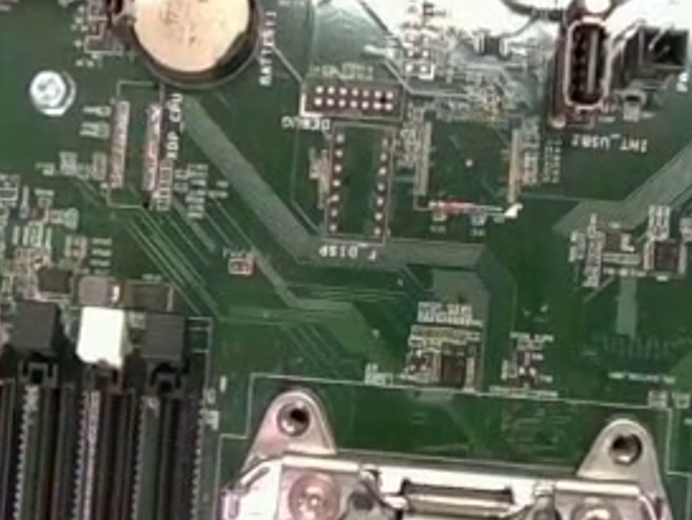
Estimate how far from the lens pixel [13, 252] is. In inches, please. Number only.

6.9

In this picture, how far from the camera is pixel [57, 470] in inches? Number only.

6.7

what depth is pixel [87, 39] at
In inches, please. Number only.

6.9

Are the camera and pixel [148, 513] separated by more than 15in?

no

